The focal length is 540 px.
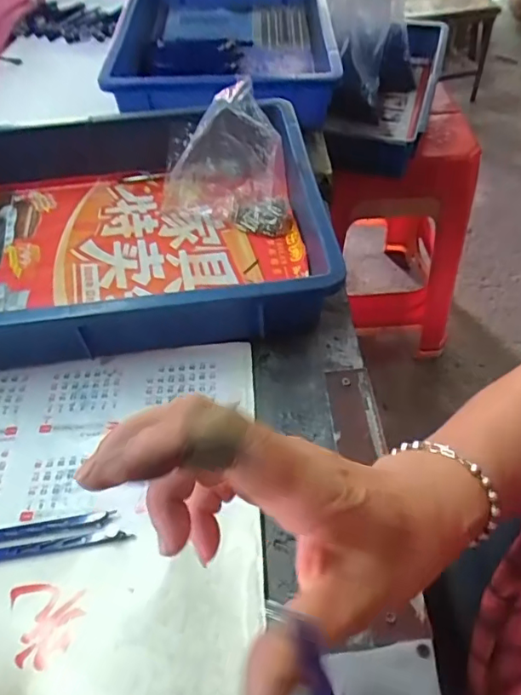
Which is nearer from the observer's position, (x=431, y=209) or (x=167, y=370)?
(x=167, y=370)

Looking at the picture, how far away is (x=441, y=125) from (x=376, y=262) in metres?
0.534

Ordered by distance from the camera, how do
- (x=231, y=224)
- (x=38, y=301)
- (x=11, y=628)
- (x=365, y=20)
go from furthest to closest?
(x=365, y=20) > (x=231, y=224) > (x=38, y=301) > (x=11, y=628)

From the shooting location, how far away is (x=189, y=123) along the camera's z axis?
597 mm

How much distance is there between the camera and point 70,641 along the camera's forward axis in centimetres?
33.8

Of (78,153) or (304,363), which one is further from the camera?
(78,153)

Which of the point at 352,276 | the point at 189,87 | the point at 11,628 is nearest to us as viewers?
the point at 11,628

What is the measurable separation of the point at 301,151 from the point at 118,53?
356 mm

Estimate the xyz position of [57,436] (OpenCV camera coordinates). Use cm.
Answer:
(-16.3, 7.1, 42.9)

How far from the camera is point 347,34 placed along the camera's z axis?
3.450 feet

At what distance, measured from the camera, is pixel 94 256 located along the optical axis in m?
0.551

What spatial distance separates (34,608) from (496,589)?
0.330 meters

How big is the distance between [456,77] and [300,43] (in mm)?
1787

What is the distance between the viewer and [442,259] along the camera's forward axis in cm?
109.8

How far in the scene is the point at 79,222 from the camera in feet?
1.932

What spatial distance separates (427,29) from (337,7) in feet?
0.879

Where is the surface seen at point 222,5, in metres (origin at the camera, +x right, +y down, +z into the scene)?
(-0.072, -0.648, 1.015)

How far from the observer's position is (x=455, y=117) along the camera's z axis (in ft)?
3.356

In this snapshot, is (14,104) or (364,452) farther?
(14,104)

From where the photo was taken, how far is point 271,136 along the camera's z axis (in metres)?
0.544

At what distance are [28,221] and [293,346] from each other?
33.9 cm

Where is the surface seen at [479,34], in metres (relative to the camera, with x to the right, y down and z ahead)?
(0.904, -1.290, 2.209)

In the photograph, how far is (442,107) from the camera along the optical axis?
1.031m
